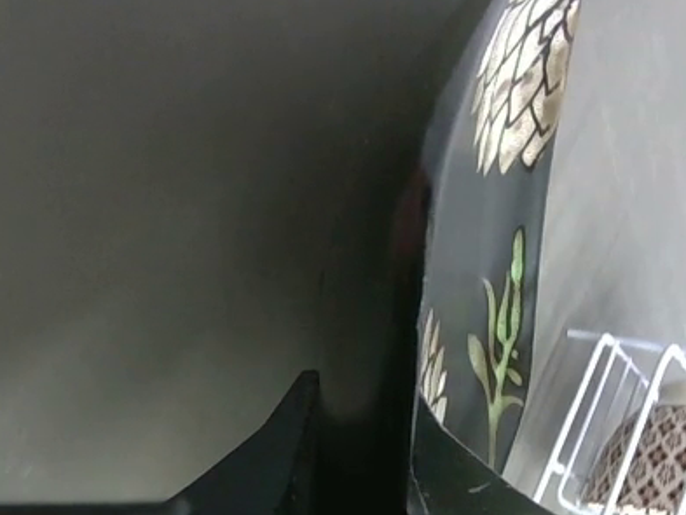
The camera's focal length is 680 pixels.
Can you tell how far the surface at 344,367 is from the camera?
9.8 cm
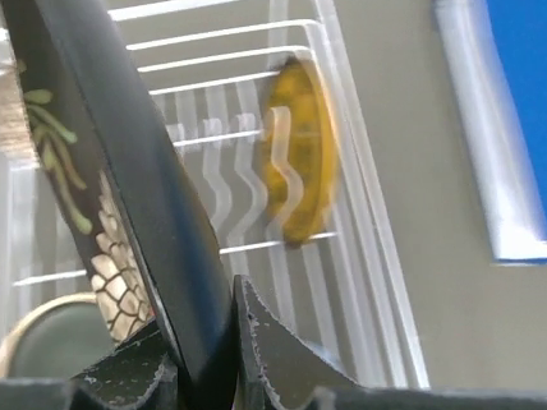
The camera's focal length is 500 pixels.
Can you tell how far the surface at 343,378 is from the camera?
7.6 cm
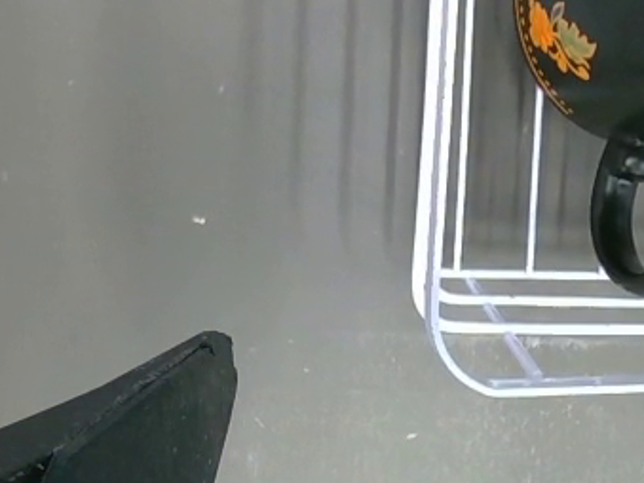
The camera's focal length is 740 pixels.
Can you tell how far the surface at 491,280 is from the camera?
29.6 cm
